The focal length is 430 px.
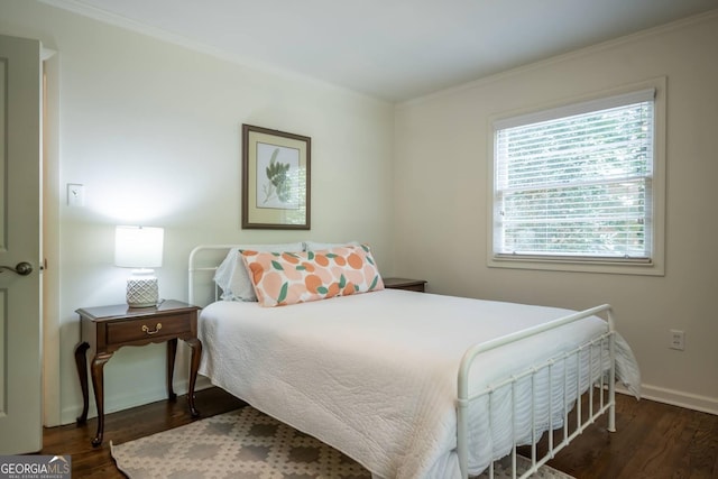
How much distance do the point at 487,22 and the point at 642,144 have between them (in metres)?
1.28

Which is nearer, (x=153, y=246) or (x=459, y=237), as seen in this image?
(x=153, y=246)

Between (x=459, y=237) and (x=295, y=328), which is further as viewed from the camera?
(x=459, y=237)

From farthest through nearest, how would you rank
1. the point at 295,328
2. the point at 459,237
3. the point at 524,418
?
1. the point at 459,237
2. the point at 295,328
3. the point at 524,418

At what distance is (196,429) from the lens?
2.32 meters

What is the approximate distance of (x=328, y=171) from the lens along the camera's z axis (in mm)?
3730

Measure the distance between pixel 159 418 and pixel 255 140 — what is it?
194 cm

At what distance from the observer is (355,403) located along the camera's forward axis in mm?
1604

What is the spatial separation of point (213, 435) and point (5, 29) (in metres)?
2.35

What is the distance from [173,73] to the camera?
280 cm

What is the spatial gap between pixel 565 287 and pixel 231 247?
2407 millimetres

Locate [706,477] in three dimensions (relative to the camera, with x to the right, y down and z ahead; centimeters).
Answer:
(149, 102, 185)

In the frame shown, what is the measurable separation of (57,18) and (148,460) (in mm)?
2356

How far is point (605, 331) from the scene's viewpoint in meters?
2.15

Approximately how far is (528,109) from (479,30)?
851 mm

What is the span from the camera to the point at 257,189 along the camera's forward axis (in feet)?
10.6

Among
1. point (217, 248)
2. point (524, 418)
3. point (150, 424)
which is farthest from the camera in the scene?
point (217, 248)

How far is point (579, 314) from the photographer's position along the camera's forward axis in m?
1.95

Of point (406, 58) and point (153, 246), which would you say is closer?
point (153, 246)

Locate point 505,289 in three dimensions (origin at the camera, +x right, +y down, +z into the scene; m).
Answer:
(1.17, 0.40, 3.44)

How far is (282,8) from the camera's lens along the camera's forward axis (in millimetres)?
2453

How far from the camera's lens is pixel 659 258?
2.71m

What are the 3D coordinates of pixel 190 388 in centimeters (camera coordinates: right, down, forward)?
(-99, 87, 252)
